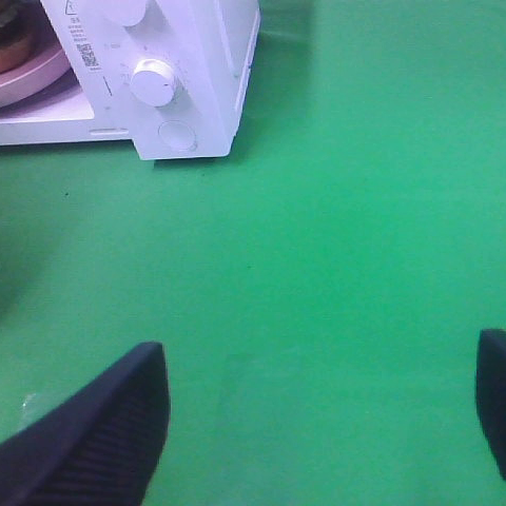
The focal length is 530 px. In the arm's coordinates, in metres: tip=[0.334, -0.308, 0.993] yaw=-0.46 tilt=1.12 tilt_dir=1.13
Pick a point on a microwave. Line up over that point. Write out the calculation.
Microwave: at (188, 73)
Where the gripper would land: below the picture
Offset right in the picture ≈ -0.108 m
Offset up in the picture ≈ 0.358 m
Picture right, in the arm's axes = (cos(yaw), sin(yaw)) = (cos(-0.46), sin(-0.46)) = (0.896, -0.444)
Picture up, in the arm's axes = (-sin(yaw), cos(yaw)) = (0.444, 0.896)
Move = offset right × picture right + offset up × picture up = -0.108 × (0.896, -0.444) + 0.358 × (0.444, 0.896) = (0.062, 0.369) m
New position = tip + move = (0.334, -0.308) + (0.062, 0.369) = (0.396, 0.061) m
Distance to move = √(0.062² + 0.369²) = 0.374 m
Lined up to begin with (within 0.02 m)? 0.374 ≥ 0.02, so no
